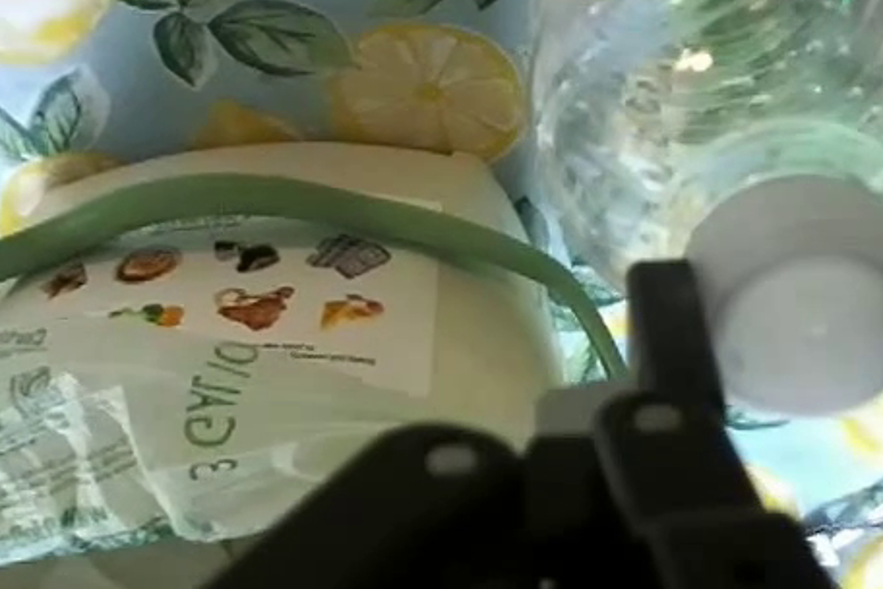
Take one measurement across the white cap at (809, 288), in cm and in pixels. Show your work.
Physical size: about 2.9 cm
Endpoints: (779, 179), (845, 412)
Apparent size = sqrt((845 - 779)^2 + (412 - 179)^2) = 242 px
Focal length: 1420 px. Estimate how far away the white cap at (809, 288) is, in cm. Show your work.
Distance = focal length * physical size / apparent size = 1420 * 2.9 / 242 = 17.0 cm
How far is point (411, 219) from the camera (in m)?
0.49
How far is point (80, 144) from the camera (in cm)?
56.6
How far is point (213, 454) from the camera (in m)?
0.38
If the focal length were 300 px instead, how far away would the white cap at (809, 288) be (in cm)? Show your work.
Distance = focal length * physical size / apparent size = 300 * 2.9 / 242 = 3.6 cm
